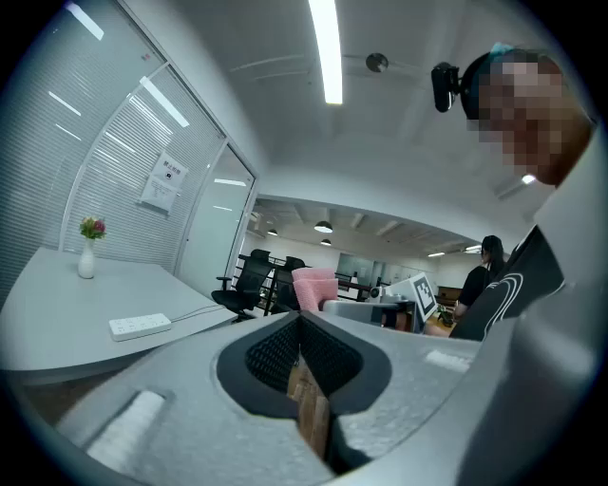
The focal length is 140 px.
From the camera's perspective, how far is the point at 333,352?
6.5cm

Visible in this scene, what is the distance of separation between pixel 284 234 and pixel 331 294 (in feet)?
15.46

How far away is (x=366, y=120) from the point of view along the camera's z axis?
1982mm

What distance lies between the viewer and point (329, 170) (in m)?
2.34

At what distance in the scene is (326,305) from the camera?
166mm

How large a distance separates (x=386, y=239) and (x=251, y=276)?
4.25m

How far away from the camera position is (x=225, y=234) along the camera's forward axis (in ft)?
6.67

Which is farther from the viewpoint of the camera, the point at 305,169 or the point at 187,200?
the point at 305,169

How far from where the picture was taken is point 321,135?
254.5cm

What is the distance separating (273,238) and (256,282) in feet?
9.87

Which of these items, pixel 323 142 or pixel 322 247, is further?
pixel 322 247

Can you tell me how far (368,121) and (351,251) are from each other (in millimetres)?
3591

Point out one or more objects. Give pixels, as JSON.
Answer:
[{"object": "power strip", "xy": [141, 326]}]

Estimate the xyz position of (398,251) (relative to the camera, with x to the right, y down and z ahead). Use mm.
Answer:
(3142, 359, 4182)

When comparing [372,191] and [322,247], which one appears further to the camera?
[322,247]

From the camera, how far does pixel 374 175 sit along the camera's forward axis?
2130 millimetres

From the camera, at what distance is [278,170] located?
2.59 meters

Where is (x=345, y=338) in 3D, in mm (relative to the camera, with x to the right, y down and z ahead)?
(22, 51, 64)
